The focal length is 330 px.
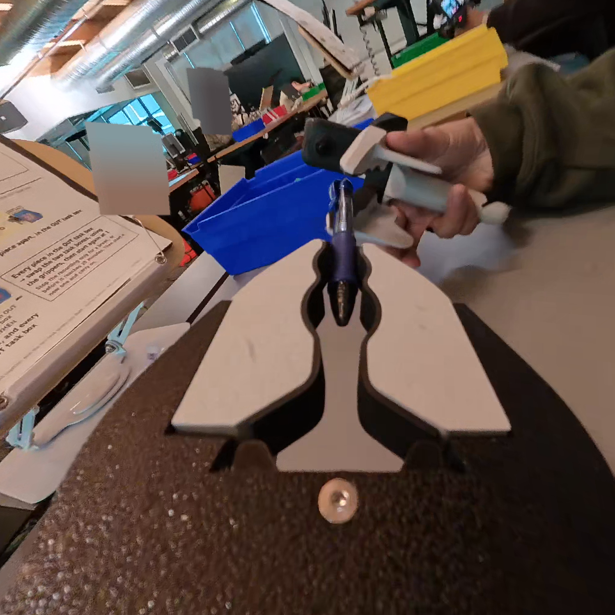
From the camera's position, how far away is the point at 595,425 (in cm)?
15.3

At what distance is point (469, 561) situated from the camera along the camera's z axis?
0.147ft

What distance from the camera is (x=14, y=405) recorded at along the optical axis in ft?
0.925

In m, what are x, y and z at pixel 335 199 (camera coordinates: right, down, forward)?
(0.015, -0.054, 0.157)

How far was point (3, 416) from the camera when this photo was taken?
278 millimetres

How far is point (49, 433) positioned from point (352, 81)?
4.039 ft

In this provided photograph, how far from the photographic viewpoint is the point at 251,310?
9.4 cm

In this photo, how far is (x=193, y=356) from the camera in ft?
0.267

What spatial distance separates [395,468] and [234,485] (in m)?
0.163

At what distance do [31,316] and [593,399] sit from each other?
1.377 ft

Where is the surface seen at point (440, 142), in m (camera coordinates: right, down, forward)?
(0.100, -0.125, 0.226)

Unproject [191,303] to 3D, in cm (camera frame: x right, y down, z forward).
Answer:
(-18.1, -1.3, 55.6)

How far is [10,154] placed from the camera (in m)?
0.397

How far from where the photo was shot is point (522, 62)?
65.1 centimetres

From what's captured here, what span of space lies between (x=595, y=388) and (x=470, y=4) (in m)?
1.245

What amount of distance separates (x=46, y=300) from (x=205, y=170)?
391.3 cm

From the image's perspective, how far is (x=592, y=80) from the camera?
22.1 cm
